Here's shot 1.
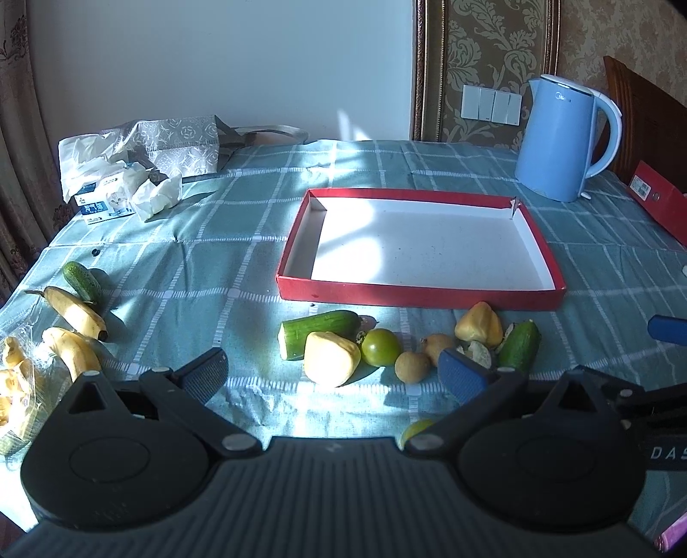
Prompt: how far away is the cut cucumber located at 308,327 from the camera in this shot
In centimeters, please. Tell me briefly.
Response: 26.8 centimetres, roughly.

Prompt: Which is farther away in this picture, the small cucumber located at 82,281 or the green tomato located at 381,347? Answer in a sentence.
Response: It would be the small cucumber.

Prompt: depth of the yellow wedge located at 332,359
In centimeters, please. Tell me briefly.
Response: Looks like 24.5 centimetres.

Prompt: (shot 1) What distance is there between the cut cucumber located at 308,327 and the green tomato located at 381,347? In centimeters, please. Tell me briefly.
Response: Straight line: 6.4 centimetres.

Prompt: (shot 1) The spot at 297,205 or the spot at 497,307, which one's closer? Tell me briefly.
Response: Going with the spot at 497,307.

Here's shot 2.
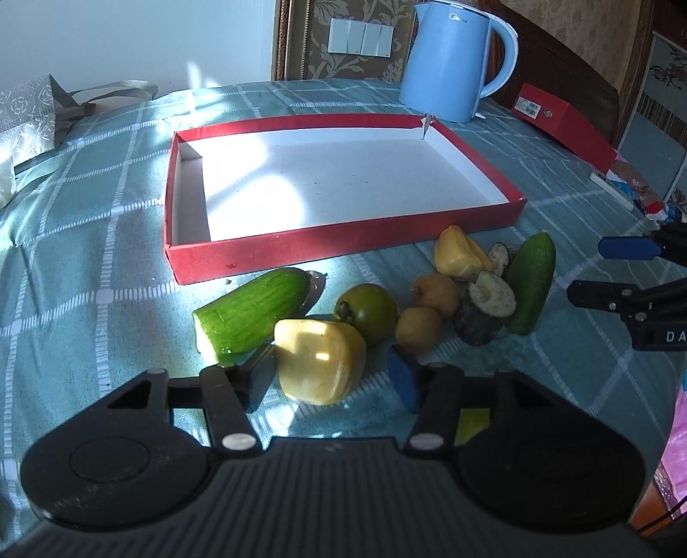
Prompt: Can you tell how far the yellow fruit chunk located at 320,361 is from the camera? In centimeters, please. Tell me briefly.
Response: 12.9 centimetres, roughly.

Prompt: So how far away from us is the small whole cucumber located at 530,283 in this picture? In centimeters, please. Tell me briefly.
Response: Roughly 17.9 centimetres from the viewpoint.

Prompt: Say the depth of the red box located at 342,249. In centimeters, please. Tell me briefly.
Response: Close to 22.3 centimetres.

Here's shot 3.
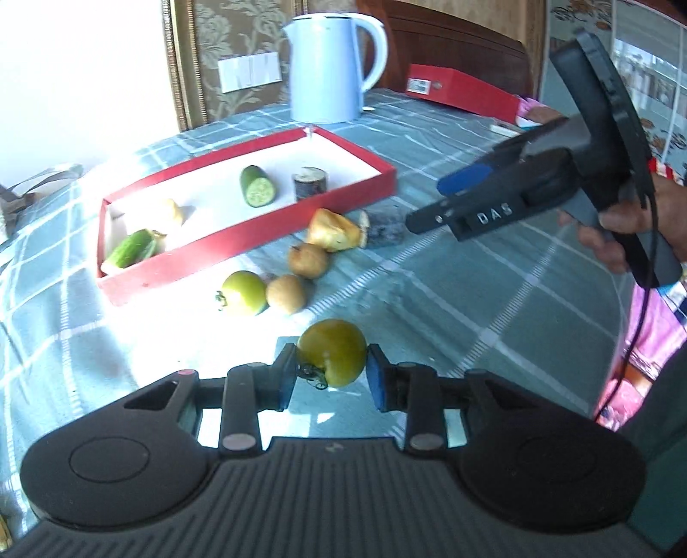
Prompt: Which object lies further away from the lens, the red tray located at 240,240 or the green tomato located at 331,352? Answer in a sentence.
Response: The farther one is the red tray.

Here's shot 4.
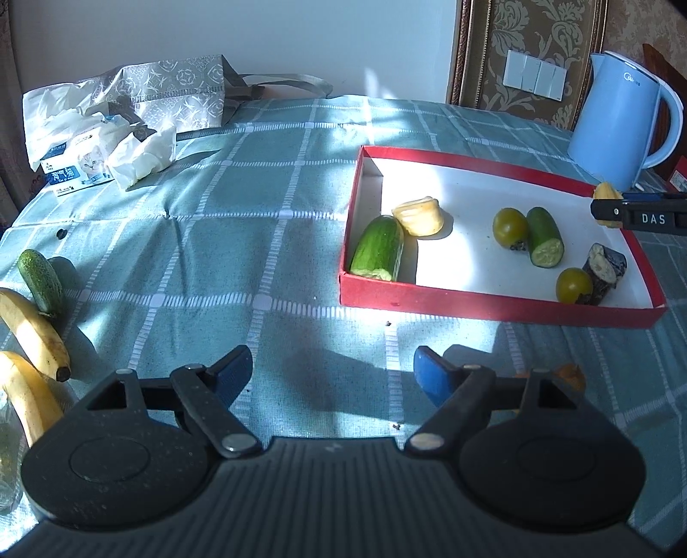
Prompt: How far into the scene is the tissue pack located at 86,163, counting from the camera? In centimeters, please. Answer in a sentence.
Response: That's 32.2 centimetres.

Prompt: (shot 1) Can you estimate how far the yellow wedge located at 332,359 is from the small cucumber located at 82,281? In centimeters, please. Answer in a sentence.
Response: My estimate is 33.9 centimetres.

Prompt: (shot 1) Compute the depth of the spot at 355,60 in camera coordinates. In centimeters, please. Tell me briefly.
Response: Close to 67.0 centimetres.

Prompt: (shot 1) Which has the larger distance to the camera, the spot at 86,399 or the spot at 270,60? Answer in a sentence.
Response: The spot at 270,60 sits farther back.

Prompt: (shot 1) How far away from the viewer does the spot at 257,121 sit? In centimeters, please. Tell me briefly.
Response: Close to 79.4 centimetres.

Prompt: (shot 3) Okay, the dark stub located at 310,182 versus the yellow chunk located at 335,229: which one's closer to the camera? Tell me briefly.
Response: the yellow chunk

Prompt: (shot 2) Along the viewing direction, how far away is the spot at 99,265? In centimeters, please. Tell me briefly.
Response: 18.9 centimetres, roughly.

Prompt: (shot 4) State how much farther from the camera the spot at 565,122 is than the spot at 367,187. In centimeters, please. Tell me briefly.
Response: About 27.1 centimetres.

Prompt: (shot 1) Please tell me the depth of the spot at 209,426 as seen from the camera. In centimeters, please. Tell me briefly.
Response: Looks like 6.4 centimetres.

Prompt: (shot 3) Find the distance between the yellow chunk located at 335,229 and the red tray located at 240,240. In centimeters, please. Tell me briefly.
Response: About 8.2 centimetres.

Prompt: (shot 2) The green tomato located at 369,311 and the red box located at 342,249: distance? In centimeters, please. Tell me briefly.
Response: ~7.0 centimetres

